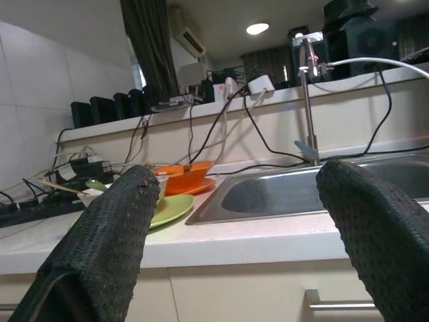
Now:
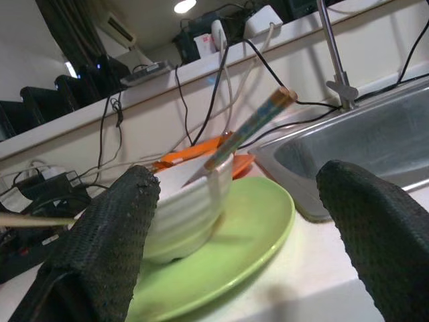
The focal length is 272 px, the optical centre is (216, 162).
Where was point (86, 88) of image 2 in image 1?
[132, 105]
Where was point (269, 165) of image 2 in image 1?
[219, 192]
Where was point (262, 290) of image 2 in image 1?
hidden
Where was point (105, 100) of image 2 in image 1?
[140, 117]
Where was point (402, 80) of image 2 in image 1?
[368, 151]
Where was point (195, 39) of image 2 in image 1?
[214, 86]
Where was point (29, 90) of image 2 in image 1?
[95, 99]
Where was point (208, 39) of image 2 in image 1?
[223, 87]
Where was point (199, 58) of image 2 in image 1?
[213, 100]
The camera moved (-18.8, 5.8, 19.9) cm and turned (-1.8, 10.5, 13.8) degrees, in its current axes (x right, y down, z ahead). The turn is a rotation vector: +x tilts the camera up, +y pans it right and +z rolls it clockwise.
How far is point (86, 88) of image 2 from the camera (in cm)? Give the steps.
Same point in image 1: (132, 105)
Lens distortion: small
Corrected for the turn = (132, 105) rotated by (1.8, -10.5, -13.8) degrees = (59, 121)
Shift in y = 121 - 88 = 33 px
Pixels from centre = 121 - 162 = -41 px
Depth = (focal length * move down - pixels from centre * move ahead) / shift = (272 * 5.8 - (-41) * 19.9) / 33 = (1577.6 - (-815.9)) / 33 = 2393.5 / 33 = 72.5 cm
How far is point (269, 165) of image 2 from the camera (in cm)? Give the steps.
Same point in image 1: (219, 192)
Lens distortion: small
Corrected for the turn = (219, 192) rotated by (1.8, -10.5, -13.8) degrees = (175, 188)
Shift in x = 175 - 269 = -94 px
Pixels from centre = 175 - 216 = -41 px
Depth = (focal length * move right - pixels from centre * move ahead) / shift = (272 * (-18.8) - (-41) * 19.9) / (-94) = (-5113.6 - (-815.9)) / (-94) = -4297.7 / (-94) = 45.7 cm
